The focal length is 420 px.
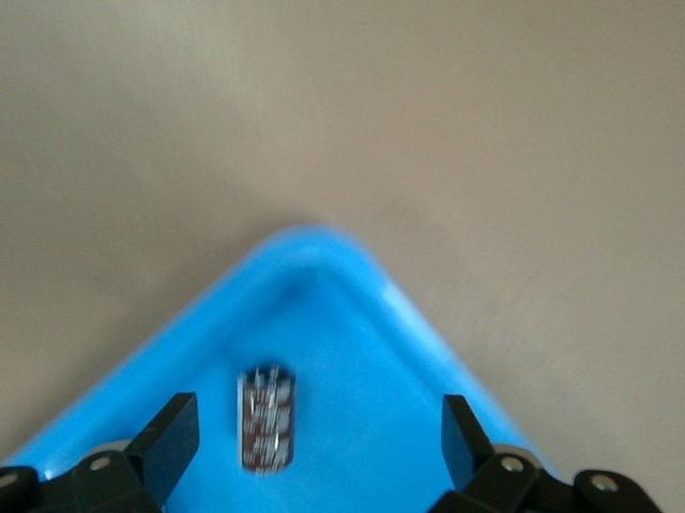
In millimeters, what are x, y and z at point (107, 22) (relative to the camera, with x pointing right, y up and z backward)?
(-120, 120, -207)

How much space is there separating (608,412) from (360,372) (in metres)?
0.15

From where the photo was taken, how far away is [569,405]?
241 mm

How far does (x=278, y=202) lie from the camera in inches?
8.68

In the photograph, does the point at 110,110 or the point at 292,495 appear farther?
the point at 292,495

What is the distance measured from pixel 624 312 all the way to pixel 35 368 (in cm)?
33.0

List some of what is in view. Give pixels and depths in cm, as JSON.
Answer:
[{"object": "electrolytic capacitor", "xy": [264, 417], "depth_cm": 19.7}]

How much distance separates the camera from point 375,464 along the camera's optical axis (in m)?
0.23

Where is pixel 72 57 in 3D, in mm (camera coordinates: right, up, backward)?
(-138, 103, -208)

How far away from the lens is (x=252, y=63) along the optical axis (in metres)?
0.21

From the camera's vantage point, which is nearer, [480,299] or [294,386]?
[294,386]

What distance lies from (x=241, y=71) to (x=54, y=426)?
0.643ft

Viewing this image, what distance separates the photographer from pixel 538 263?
232 mm

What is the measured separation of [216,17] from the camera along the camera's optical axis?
210 millimetres

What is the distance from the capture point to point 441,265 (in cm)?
22.9

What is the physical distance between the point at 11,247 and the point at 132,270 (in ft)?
0.20

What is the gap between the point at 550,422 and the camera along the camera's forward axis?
0.792 ft
